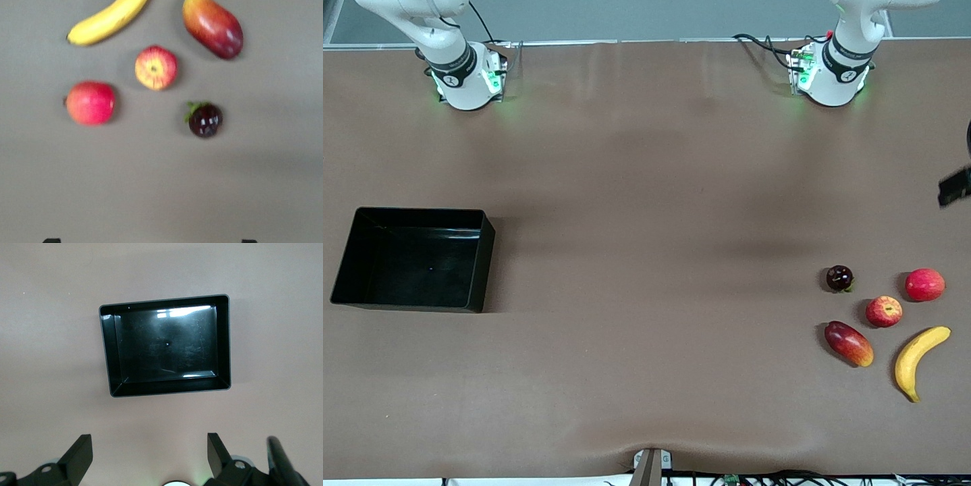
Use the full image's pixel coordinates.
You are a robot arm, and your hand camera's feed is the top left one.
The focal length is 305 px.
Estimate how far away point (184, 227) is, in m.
0.604
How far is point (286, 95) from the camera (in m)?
0.537
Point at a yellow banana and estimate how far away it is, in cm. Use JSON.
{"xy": [113, 11], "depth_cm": 48.6}
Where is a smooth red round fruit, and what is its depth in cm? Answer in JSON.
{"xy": [89, 103], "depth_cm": 48.9}
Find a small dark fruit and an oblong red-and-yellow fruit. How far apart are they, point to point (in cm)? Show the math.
Small dark fruit: pixel (204, 118), depth ≈ 50.2 cm
Oblong red-and-yellow fruit: pixel (212, 24), depth ≈ 46.4 cm
Gap across the image ≈ 14.0 cm
Depth gap = 50.2 - 46.4 = 3.8 cm
Straight-line distance = sqrt(gap across the image^2 + depth gap^2) = sqrt(14.0^2 + 3.8^2) = 14.5 cm
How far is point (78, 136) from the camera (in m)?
0.572
